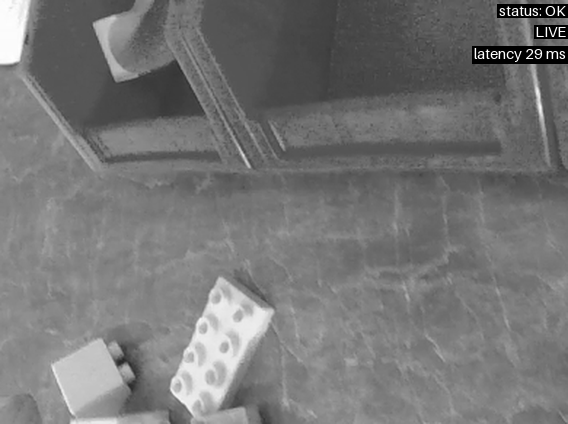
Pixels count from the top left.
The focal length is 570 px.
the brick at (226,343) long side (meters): 0.063
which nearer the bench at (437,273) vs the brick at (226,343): bench
